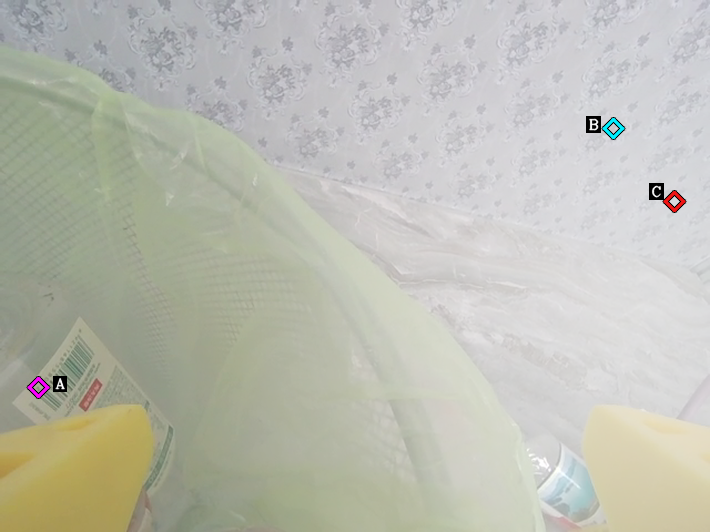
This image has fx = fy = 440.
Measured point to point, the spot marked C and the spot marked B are 0.216 meters apart.
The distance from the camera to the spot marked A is 0.153 meters.
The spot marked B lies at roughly 0.547 meters from the camera.
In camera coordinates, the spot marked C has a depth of 0.665 meters.
